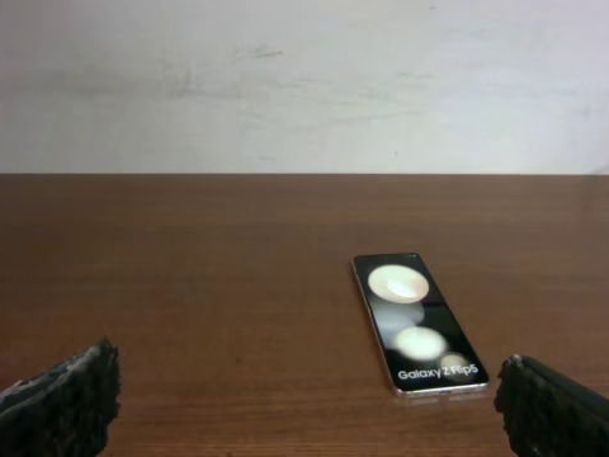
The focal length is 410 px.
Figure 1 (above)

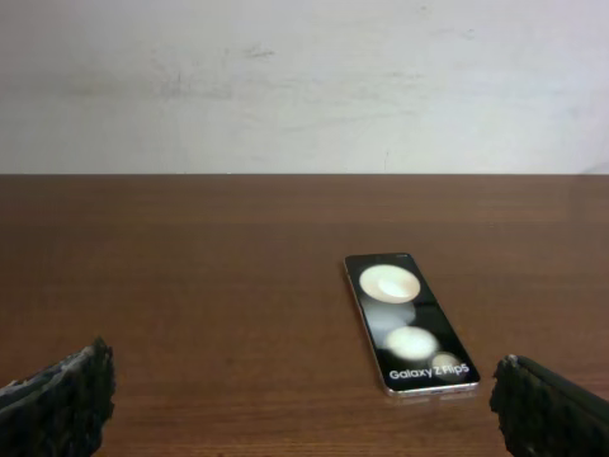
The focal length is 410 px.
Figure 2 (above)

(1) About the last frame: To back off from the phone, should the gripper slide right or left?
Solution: left
